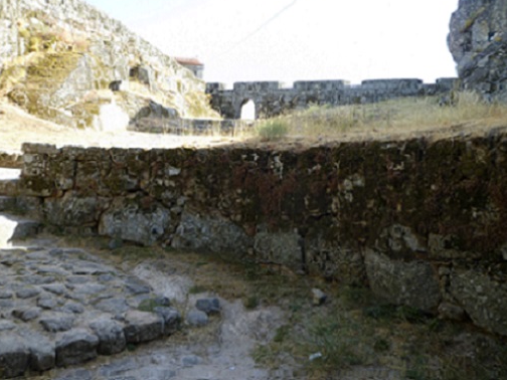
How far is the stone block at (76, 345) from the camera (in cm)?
363.7
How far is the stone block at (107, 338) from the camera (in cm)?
385.9
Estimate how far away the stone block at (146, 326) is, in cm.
409.0
